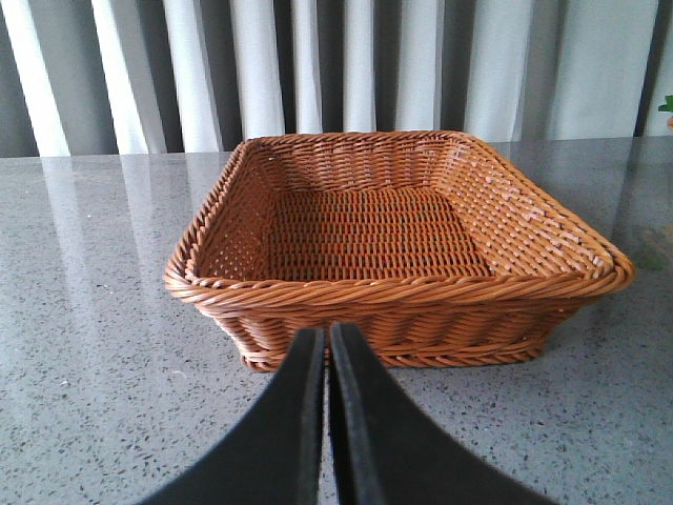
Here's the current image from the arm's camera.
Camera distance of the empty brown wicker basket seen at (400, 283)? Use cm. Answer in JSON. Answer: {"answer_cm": 24.7}
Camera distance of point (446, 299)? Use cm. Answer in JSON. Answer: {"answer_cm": 24.5}
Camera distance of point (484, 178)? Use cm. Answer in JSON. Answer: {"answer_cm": 45.1}
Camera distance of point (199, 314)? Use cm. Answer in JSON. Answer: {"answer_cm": 35.4}
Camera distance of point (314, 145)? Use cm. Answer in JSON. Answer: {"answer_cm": 54.0}
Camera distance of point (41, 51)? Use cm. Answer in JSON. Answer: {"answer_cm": 67.2}
